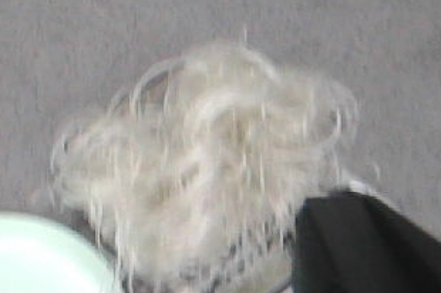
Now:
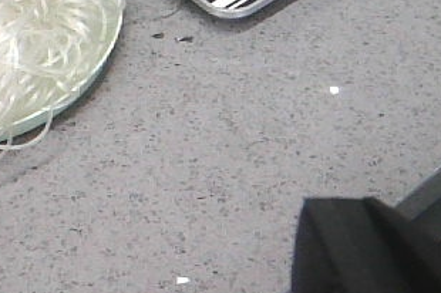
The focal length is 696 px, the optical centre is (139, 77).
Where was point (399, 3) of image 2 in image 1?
out of view
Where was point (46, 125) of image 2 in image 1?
out of view
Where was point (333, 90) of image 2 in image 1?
out of view
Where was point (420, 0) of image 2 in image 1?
out of view
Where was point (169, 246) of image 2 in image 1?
out of view
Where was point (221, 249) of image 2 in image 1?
out of view
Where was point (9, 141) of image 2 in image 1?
out of view
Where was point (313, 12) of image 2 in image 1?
out of view
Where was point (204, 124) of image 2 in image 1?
out of view
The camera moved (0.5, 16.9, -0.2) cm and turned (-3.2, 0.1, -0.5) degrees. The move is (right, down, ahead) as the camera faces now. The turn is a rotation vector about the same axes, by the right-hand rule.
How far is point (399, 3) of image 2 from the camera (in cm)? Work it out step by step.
Same point in image 1: out of view, so can't triangulate
Estimated depth ≈ 42.1 cm
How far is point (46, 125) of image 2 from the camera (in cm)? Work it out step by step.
Same point in image 1: out of view, so can't triangulate
Estimated depth ≈ 36.4 cm
